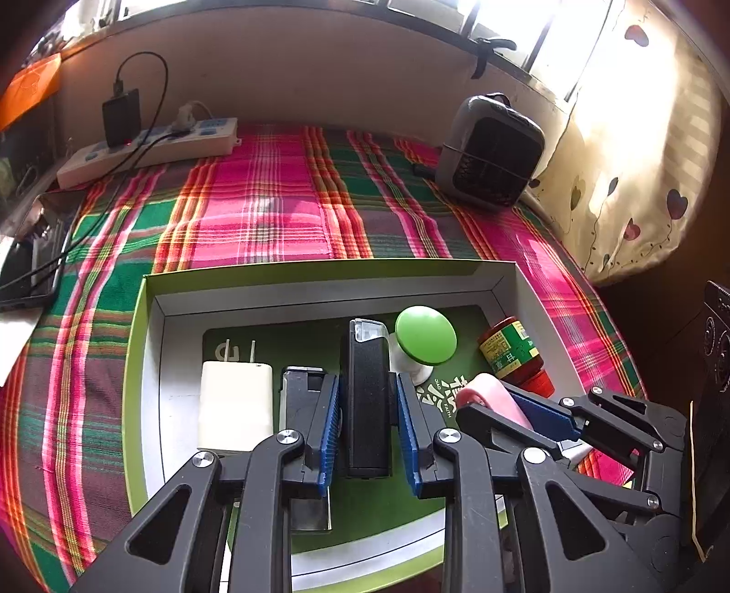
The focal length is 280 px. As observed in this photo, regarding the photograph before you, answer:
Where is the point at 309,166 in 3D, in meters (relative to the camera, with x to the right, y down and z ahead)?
(-0.059, -0.155, 0.271)

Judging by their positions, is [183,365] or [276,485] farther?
[183,365]

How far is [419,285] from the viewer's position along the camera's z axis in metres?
0.178

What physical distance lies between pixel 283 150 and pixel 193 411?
29.5cm

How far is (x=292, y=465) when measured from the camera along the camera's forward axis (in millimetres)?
71

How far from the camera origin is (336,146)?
32.1 centimetres

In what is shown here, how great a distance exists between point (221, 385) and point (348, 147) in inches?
13.24

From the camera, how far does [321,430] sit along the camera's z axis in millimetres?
82

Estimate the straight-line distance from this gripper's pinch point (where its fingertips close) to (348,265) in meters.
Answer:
0.061

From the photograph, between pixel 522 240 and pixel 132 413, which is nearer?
pixel 132 413

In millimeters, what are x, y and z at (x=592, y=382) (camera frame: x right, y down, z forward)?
(216, 68, 195)

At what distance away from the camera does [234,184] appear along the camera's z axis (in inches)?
8.71

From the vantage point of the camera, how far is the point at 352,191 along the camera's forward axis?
0.258 meters

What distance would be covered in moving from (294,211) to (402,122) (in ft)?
1.007

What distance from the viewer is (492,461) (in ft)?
0.223

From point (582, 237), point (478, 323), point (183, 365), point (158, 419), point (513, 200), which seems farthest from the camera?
point (582, 237)

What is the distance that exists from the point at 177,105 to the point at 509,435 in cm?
51.8

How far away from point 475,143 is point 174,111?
0.417 m

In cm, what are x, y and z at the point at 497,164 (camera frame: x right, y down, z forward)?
(15.0, -16.4, 26.0)

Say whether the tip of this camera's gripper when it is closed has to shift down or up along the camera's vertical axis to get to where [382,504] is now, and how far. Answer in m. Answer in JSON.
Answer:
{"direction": "down", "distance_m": 0.057}

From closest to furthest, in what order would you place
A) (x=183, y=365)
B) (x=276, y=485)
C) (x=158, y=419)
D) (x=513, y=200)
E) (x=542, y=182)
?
1. (x=276, y=485)
2. (x=158, y=419)
3. (x=183, y=365)
4. (x=513, y=200)
5. (x=542, y=182)

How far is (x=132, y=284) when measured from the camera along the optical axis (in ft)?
0.447

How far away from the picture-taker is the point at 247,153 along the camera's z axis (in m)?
0.262

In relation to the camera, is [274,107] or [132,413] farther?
[274,107]

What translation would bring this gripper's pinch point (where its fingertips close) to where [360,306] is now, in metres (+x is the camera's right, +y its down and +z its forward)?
(-0.002, -0.037, 0.040)

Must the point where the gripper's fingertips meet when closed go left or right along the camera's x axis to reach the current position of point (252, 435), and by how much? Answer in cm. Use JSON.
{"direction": "left", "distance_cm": 4.4}

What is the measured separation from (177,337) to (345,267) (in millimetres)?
101
